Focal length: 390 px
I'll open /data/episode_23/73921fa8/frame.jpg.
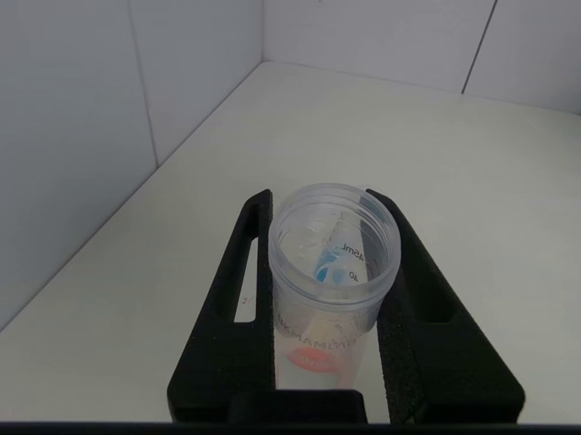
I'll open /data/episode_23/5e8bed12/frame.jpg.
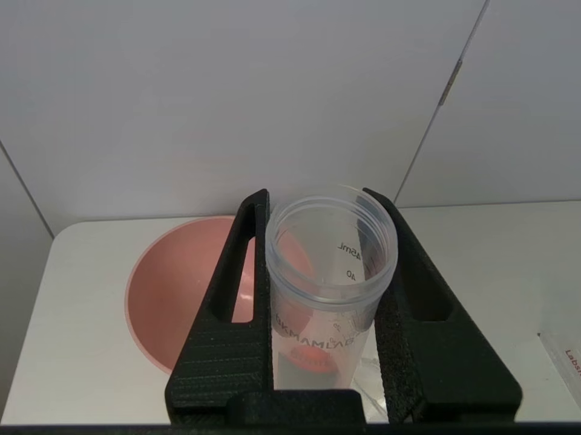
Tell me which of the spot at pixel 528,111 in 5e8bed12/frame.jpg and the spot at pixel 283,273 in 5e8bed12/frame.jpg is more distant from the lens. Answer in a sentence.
I'd go with the spot at pixel 528,111 in 5e8bed12/frame.jpg.
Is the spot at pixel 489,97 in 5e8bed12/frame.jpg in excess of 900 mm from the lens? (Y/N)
N
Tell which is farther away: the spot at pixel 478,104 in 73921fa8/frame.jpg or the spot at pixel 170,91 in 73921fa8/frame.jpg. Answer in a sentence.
That's the spot at pixel 478,104 in 73921fa8/frame.jpg.
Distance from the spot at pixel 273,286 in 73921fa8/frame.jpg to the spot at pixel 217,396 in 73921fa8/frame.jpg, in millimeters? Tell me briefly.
Roughly 31 mm in a straight line.
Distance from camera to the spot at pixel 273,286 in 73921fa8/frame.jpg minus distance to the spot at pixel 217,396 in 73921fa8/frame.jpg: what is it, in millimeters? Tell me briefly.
27 mm farther.
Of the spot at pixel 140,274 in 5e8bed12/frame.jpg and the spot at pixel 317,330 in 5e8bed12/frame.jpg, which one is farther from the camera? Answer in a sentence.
The spot at pixel 140,274 in 5e8bed12/frame.jpg is further away.
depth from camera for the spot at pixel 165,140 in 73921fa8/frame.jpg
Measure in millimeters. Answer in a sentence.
Its depth is about 484 mm.
